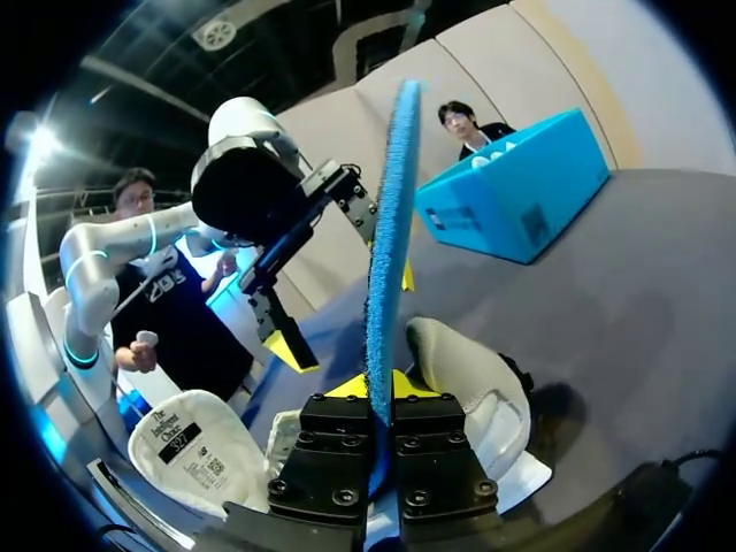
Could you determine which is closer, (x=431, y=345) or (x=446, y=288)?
(x=431, y=345)

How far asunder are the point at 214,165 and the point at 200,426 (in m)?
0.154

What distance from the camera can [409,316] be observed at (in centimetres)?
38.0

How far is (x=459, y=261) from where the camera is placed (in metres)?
0.432

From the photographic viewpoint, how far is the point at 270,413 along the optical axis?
38.0 centimetres

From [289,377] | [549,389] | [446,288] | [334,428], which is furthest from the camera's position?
[289,377]

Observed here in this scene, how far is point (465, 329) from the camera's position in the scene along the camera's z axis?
0.267 m

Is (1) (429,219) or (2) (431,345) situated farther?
(1) (429,219)

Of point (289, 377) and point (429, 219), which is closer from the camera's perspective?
point (289, 377)

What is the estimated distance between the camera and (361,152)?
5.049 feet

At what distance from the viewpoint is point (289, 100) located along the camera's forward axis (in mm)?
3777

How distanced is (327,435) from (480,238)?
0.375 metres

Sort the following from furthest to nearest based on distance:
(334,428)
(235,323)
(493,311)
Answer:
(235,323) → (493,311) → (334,428)

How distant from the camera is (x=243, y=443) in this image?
10.4 cm

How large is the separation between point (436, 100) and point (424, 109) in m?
0.124

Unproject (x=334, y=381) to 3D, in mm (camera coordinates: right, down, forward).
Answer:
(-79, 156, 356)

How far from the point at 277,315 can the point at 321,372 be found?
0.932ft

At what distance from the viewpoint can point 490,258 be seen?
14.26 inches

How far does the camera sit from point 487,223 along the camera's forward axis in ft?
1.037

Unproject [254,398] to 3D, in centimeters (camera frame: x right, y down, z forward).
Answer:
(-32.6, 29.2, 49.9)

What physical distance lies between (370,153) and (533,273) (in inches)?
63.75

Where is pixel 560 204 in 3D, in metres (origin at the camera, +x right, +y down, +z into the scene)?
(0.252, -0.112, 0.264)

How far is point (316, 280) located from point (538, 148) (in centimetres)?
171.1
